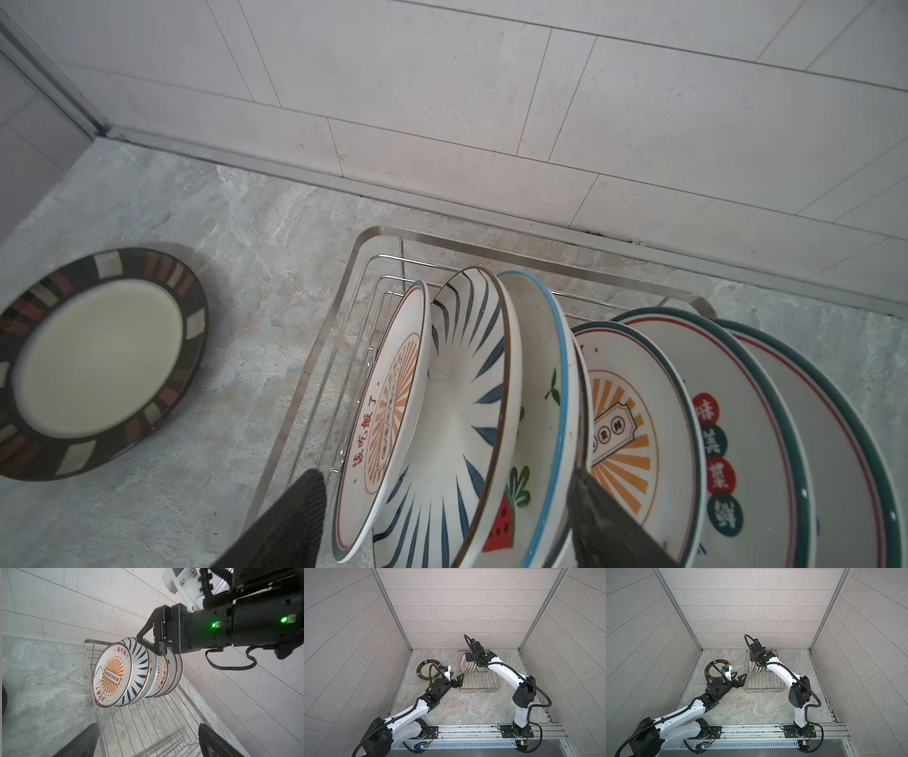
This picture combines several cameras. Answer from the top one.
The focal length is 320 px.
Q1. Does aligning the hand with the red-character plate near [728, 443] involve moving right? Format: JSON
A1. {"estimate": true}

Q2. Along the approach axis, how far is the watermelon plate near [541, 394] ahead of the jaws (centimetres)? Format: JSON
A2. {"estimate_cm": 5.7}

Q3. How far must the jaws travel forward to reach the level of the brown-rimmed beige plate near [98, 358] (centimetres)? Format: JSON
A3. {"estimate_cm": 22.0}

